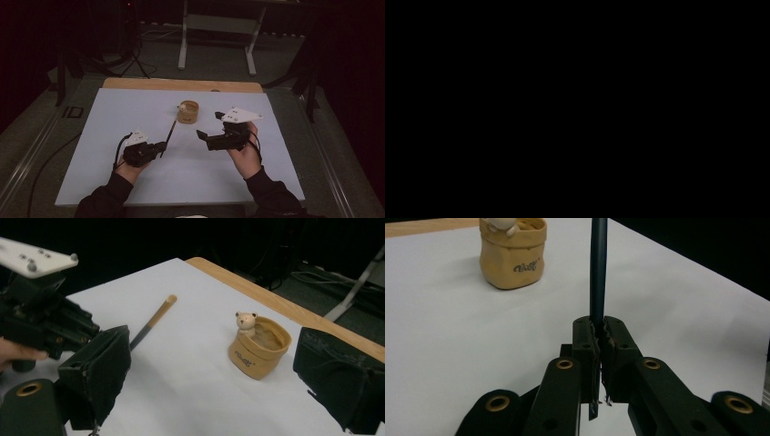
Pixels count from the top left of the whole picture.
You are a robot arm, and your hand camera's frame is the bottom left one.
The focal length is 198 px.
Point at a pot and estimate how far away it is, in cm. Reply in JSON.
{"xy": [258, 349], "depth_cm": 28.3}
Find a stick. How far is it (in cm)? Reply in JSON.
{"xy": [153, 319], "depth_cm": 20.6}
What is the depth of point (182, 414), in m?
0.284
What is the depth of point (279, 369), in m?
0.344
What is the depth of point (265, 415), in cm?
28.7
